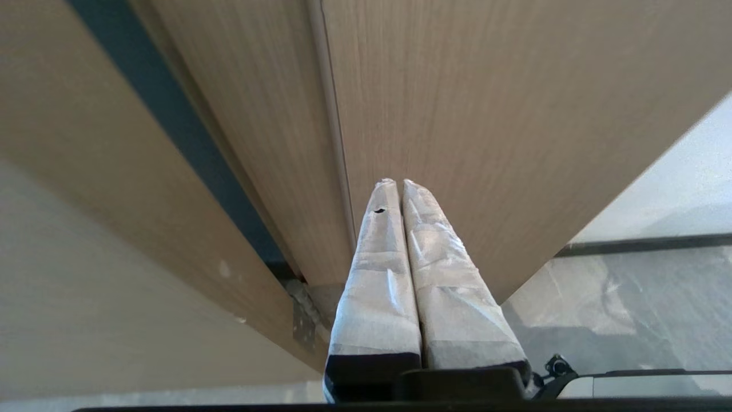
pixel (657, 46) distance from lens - 15 centimeters
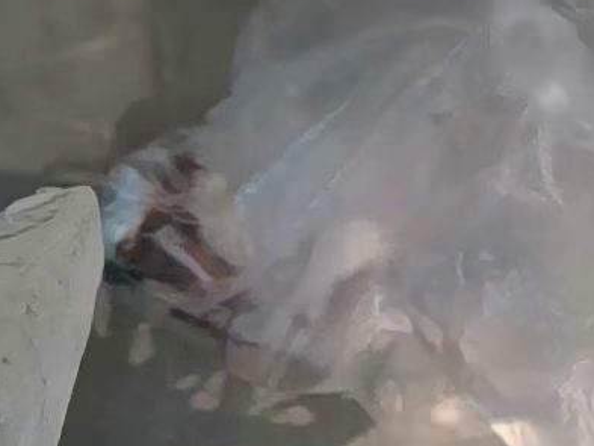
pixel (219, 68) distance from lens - 61 centimeters
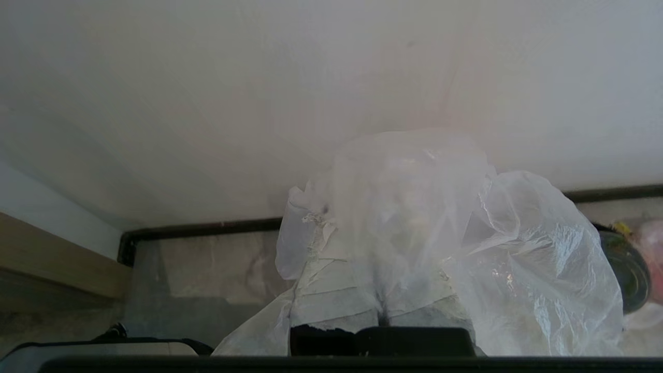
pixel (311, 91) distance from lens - 42 centimeters
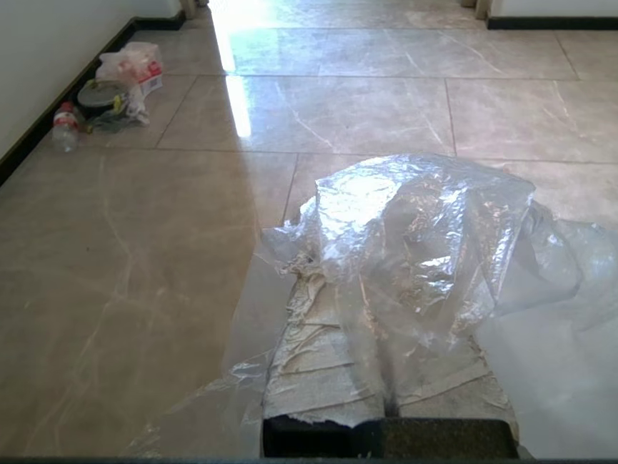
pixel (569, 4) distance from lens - 158 centimeters
